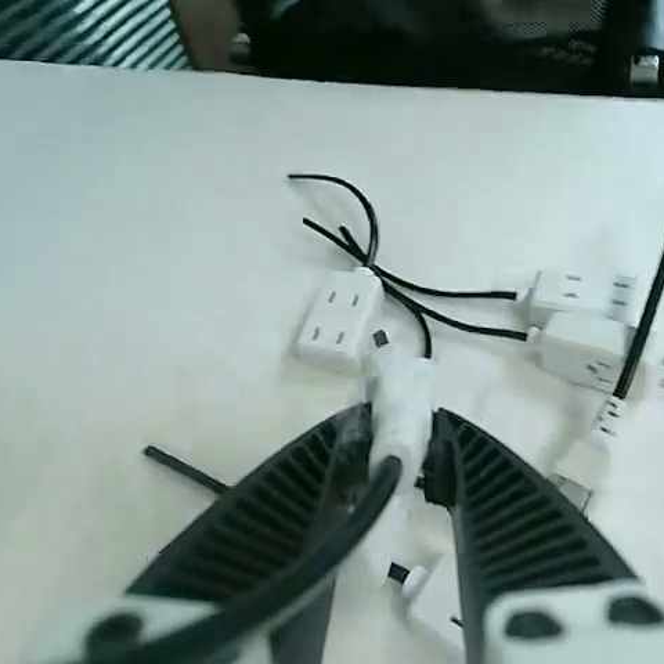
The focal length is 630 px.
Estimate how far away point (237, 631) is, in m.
0.07
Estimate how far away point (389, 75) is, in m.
0.68
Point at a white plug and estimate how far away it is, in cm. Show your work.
Position in the image: (340, 321)
Opposite edges: (322, 366), (364, 269)
Apparent size = √((364 - 322)² + (366 - 269)²) = 106 px
Real size ≈ 5.5 cm
Depth = focal length · real size / apparent size = 630 · 5.5 / 106 = 32.7 cm
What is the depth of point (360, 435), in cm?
12.2
